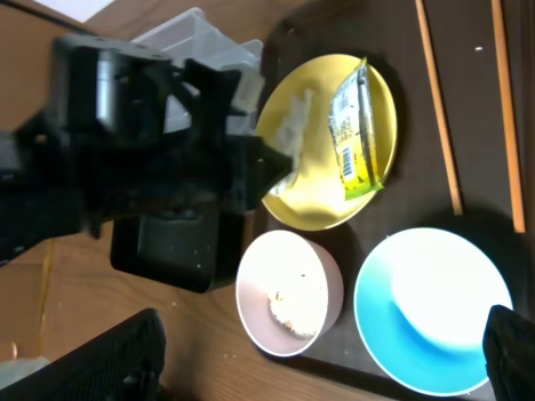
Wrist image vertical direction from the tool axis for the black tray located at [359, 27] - Up.
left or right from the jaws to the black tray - Right.
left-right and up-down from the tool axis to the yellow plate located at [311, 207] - Left 0.8 centimetres, down 9.8 centimetres.
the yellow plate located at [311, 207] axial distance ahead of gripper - 29.1 centimetres.
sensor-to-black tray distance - 38.9 centimetres.
